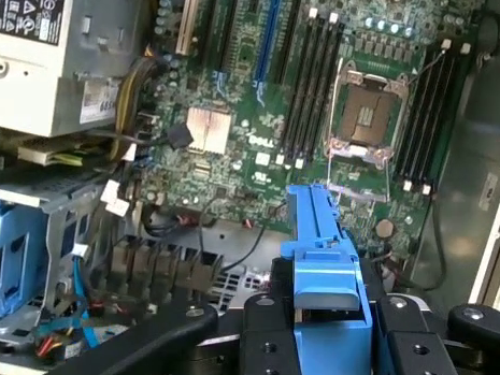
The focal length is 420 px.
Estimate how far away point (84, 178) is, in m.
0.396
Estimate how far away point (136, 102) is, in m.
0.367
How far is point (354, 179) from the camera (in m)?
0.460
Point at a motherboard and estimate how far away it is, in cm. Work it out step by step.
Position in the image: (318, 53)
Edge pixels: (151, 44), (453, 113)
Span in the image = √((453 - 151)² + (113 - 44)²) = 310 px
Actual span ≈ 31.7 cm
Depth = focal length · actual span / span in the image = 420 · 31.7 / 310 = 42.9 cm
